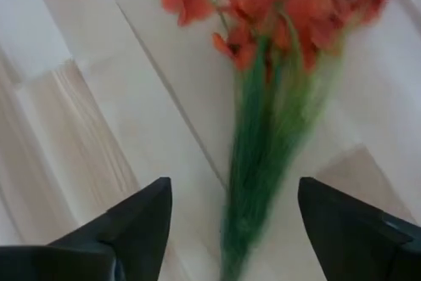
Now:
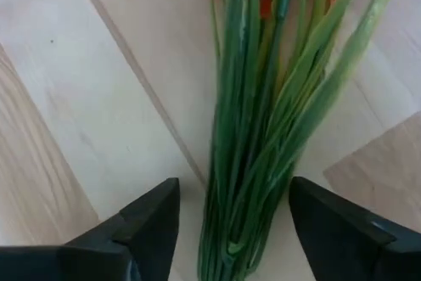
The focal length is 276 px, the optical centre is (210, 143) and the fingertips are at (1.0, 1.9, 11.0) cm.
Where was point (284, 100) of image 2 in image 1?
[280, 137]
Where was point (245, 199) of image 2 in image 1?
[255, 198]
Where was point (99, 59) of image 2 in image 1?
[154, 104]
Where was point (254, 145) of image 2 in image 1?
[262, 164]
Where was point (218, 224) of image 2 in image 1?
[235, 212]
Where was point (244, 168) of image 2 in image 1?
[255, 179]
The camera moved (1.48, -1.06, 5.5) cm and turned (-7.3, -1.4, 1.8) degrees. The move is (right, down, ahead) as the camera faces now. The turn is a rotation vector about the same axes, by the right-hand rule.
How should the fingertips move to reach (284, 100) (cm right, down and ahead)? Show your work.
Match in image 1: (280, 137)
Lens distortion: small
With the camera's turn undone = (280, 137) rotated by (7.3, 1.4, -1.8) degrees = (287, 99)
Shift in x = 287 - 284 = 3 px, too small to triangulate
Depth by eye ≈ 9.7 cm
Right of the camera = (x - centre x) * depth / focal length = (284 - 210) * 9.7 / 276 = 2.6 cm
Down from the camera = (y - centre y) * depth / focal length = (100 - 143) * 9.7 / 276 = -1.5 cm
From the fingertips = (right, down, depth) - fingertips = (2.6, -1.5, 9.7) - (1.0, 1.9, 11.0) = (1.6, -3.4, -1.3) cm
Would closing now pinch that exact spot? no
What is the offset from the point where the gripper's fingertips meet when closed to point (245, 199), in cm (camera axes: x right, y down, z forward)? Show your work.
Match in image 1: (255, 198)
Lens distortion: small
With the camera's turn undone = (255, 198) rotated by (7.3, 1.4, -1.8) degrees = (262, 161)
Shift in y = 161 - 199 = -38 px
Pixels from centre = 161 - 143 = 18 px
Depth = (focal length * move down - pixels from centre * move ahead) / shift = (276 * (-1.06) - 18 * 5.5) / (-38) = (-292.56 - 99) / (-38) = -391.56 / (-38) = 10.3 cm
Right of the camera = (x - centre x) * depth / focal length = (245 - 210) * 10.3 / 276 = 1.3 cm
Down from the camera = (y - centre y) * depth / focal length = (199 - 143) * 10.3 / 276 = 2.1 cm
From the fingertips = (right, down, depth) - fingertips = (1.3, 2.1, 10.3) - (1.0, 1.9, 11.0) = (0.3, 0.2, -0.7) cm
Would closing now pinch that exact spot? yes
